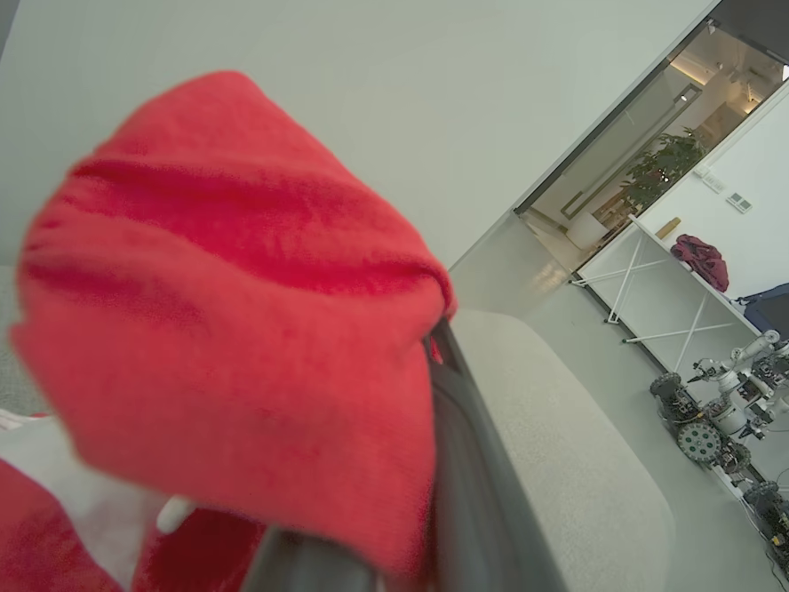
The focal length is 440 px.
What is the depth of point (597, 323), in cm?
341.1
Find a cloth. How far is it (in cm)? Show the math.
Pixel: (692, 251)
Edge pixels: (677, 238), (728, 278)
Size in pixels = √((728 - 677)² + (278 - 238)²) = 65 px
Physical size ≈ 44.7 cm
Distance = focal length · physical size / size in pixels = 440 · 44.7 / 65 = 302.6 cm
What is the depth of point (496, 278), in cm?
267.2
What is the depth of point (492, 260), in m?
2.902
